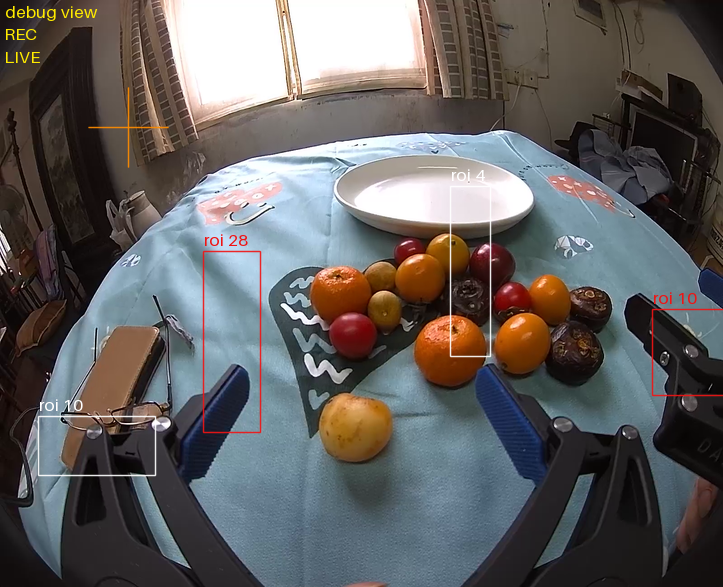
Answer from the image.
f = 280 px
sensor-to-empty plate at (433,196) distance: 35 centimetres
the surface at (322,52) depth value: 81 centimetres
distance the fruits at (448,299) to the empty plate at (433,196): 21 centimetres
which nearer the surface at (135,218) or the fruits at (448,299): the fruits at (448,299)
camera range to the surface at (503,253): 20 centimetres
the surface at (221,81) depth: 88 centimetres
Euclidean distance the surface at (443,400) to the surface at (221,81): 141 centimetres
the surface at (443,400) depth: 15 centimetres
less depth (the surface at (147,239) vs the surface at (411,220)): the surface at (411,220)
